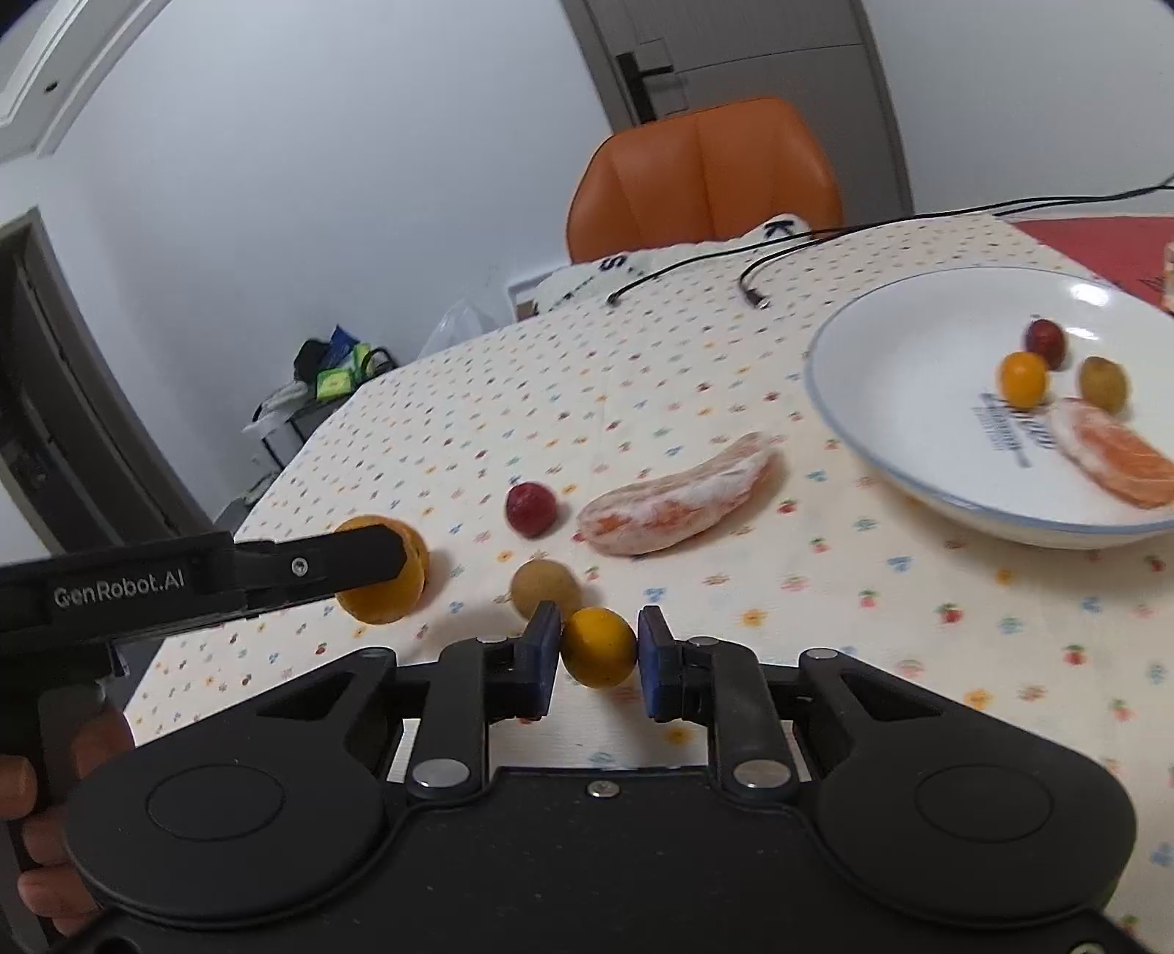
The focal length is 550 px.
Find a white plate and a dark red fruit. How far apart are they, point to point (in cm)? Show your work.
White plate: pixel (902, 365), depth ≈ 23.4 cm
Dark red fruit: pixel (532, 505), depth ≈ 24.6 cm
Gap across the image ≈ 18.9 cm
Depth gap = 24.6 − 23.4 = 1.2 cm
Straight-line distance = √(gap across the image² + depth gap²) = √(18.9² + 1.2²) = 18.9 cm
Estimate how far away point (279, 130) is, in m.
1.361
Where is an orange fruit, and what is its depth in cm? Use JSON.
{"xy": [1021, 372], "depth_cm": 18.1}
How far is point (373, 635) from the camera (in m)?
0.233
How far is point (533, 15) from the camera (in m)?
1.174
